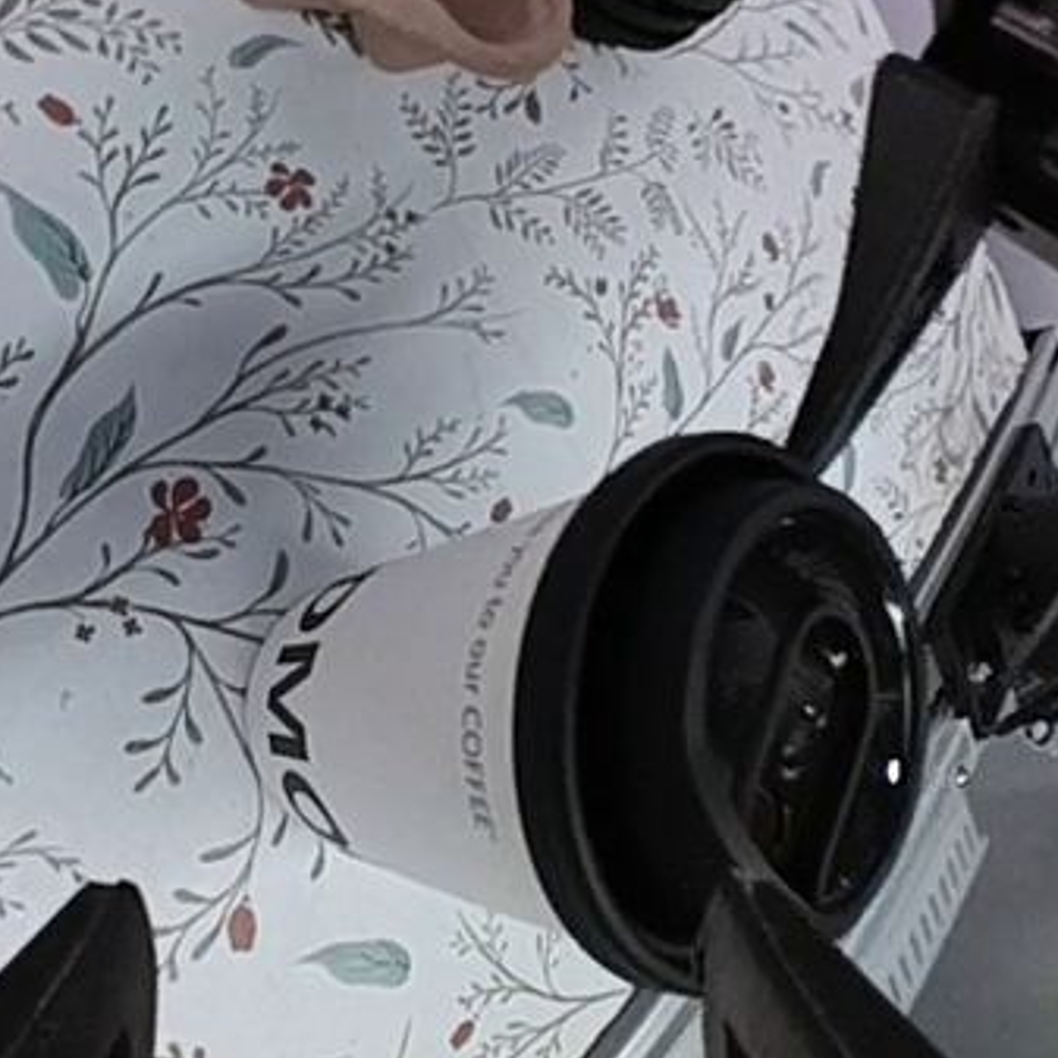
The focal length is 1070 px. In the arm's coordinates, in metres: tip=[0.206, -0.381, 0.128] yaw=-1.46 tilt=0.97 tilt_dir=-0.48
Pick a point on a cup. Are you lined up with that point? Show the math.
Cup: at (503, 717)
Where the gripper would land, going straight down: (24, 817)
Offset right in the picture ≈ 0.032 m
Offset up in the picture ≈ 0.022 m
Picture right, in the arm's axes = (cos(yaw), sin(yaw)) = (cos(-1.46), sin(-1.46)) = (0.111, -0.994)
Picture up, in the arm's axes = (-sin(yaw), cos(yaw)) = (0.994, 0.111)
Move = offset right × picture right + offset up × picture up = 0.032 × (0.111, -0.994) + 0.022 × (0.994, 0.111) = (0.025, -0.029) m
Goal = tip + move = (0.206, -0.381) + (0.025, -0.029) = (0.231, -0.410) m
Distance to move = √(0.025² + (-0.029)²) = 0.038 m
Lined up (within 0.02 m)? 0.038 ≥ 0.02, so no
